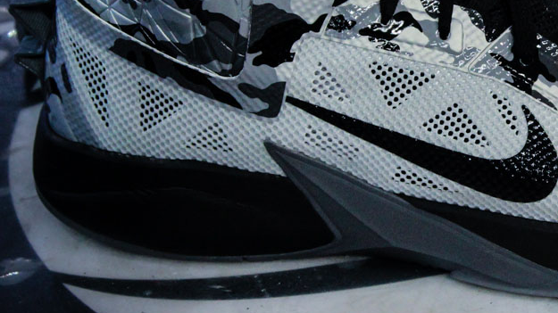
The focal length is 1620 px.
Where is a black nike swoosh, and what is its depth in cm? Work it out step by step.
Location: (462, 166)
Opposite edges: (287, 102), (556, 179)
Size in the image = √((556 − 287)² + (179 − 102)²) = 280 px
True size ≈ 10.4 cm
Depth = focal length × true size ÷ size in the image = 1620 × 10.4 ÷ 280 = 60.2 cm
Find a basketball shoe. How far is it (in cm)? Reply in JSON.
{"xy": [428, 84], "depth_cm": 59.5}
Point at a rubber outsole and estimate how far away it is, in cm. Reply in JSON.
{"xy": [428, 233], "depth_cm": 61.8}
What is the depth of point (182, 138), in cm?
60.7
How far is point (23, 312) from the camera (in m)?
0.634
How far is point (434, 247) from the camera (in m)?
0.623
